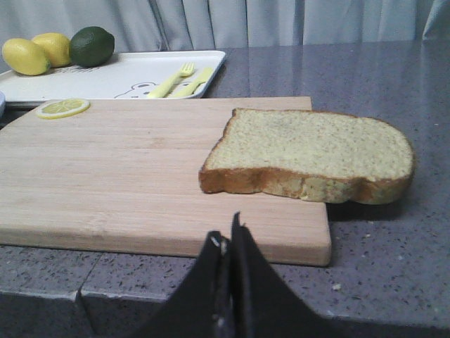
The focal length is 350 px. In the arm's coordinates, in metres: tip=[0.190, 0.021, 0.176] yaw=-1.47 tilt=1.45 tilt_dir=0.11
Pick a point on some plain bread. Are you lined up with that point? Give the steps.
Plain bread: at (309, 151)
Spot straight below the gripper: below the image
Error right in the image ≈ 0.055 m
Error up in the image ≈ 0.137 m
Image right, in the arm's axes = (cos(yaw), sin(yaw)) = (cos(-1.47), sin(-1.47)) = (0.101, -0.995)
Image up, in the arm's axes = (-sin(yaw), cos(yaw)) = (0.995, 0.101)
Move = error right * image right + error up * image up = 0.055 * (0.101, -0.995) + 0.137 * (0.995, 0.101) = (0.142, -0.041) m
Target = tip + move = (0.190, 0.021) + (0.142, -0.041) = (0.332, -0.020) m
Length of the move = sqrt(0.142^2 + (-0.041)^2) = 0.148 m
Lined up (within 0.02 m)? 0.148 >= 0.02, so no
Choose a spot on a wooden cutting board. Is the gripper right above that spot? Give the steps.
Wooden cutting board: at (127, 169)
Spot straight below the gripper: below the image
Error right in the image ≈ -0.086 m
Error up in the image ≈ 0.156 m
Image right, in the arm's axes = (cos(yaw), sin(yaw)) = (cos(-1.47), sin(-1.47)) = (0.101, -0.995)
Image up, in the arm's axes = (-sin(yaw), cos(yaw)) = (0.995, 0.101)
Move = error right * image right + error up * image up = -0.086 * (0.101, -0.995) + 0.156 * (0.995, 0.101) = (0.147, 0.101) m
Target = tip + move = (0.190, 0.021) + (0.147, 0.101) = (0.337, 0.122) m
Length of the move = sqrt(0.147^2 + 0.101^2) = 0.178 m
Lined up (within 0.02 m)? 0.178 >= 0.02, so no
